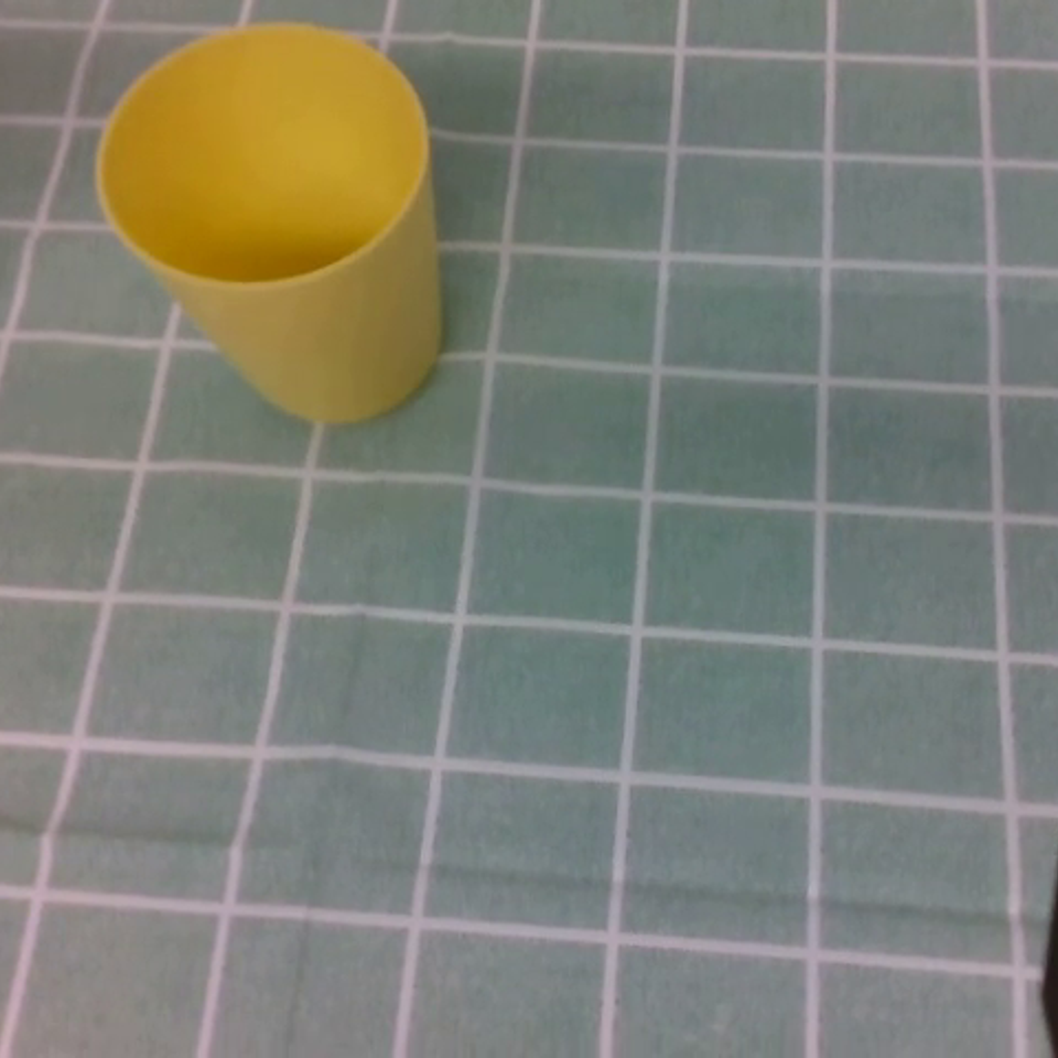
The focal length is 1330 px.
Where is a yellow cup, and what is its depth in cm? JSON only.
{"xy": [281, 210], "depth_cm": 38.1}
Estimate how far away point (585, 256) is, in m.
0.409
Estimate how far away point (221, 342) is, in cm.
34.2
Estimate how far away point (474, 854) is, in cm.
34.1
